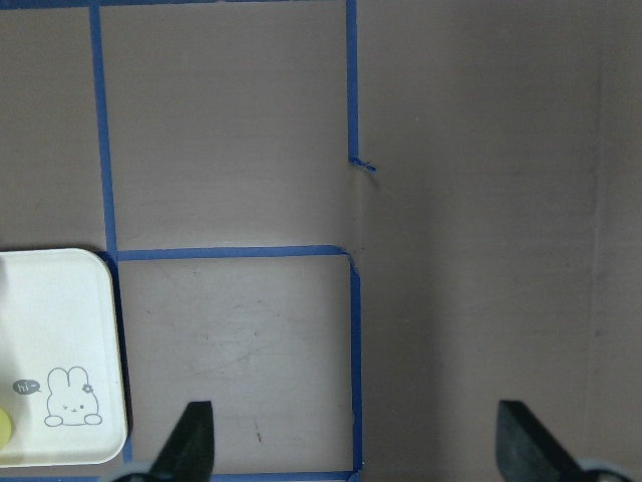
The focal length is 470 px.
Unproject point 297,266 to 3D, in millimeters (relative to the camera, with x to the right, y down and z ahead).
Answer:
(-26, 23, 461)

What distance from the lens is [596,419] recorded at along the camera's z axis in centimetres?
48.1

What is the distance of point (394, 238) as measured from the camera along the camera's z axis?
1.503 feet

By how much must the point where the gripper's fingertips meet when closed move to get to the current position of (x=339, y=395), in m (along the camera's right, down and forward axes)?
(0.004, 0.098, 0.317)

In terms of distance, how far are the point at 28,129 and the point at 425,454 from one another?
0.512m

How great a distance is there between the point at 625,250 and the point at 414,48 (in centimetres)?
28.7

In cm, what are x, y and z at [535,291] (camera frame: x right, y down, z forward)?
(21.1, 4.9, 46.5)

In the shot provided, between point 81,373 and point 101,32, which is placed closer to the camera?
point 101,32

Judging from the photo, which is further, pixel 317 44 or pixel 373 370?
pixel 373 370

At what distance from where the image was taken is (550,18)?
43.5 centimetres

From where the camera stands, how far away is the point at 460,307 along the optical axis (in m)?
0.466

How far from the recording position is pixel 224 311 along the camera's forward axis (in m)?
0.467

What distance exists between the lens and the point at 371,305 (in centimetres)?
46.6

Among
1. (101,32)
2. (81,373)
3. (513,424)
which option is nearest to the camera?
(513,424)

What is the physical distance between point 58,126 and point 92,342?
215 mm

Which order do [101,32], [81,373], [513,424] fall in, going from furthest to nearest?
[81,373], [101,32], [513,424]

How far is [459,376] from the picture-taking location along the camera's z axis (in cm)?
47.5

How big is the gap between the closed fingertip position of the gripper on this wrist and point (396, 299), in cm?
31.1

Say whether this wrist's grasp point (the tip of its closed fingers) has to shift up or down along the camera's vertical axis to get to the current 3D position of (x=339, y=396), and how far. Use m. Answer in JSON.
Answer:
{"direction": "down", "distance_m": 0.100}

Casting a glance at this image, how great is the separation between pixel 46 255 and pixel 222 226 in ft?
0.574

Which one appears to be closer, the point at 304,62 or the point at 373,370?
the point at 304,62

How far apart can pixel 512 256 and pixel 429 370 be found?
14.1cm

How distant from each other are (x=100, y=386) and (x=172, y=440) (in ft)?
1.348

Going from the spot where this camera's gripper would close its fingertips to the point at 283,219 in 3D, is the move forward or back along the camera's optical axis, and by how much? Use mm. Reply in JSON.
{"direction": "forward", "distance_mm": 296}

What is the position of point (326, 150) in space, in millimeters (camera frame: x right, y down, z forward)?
(3, -89, 448)

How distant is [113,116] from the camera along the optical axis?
0.444 metres

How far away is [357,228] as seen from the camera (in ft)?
1.499
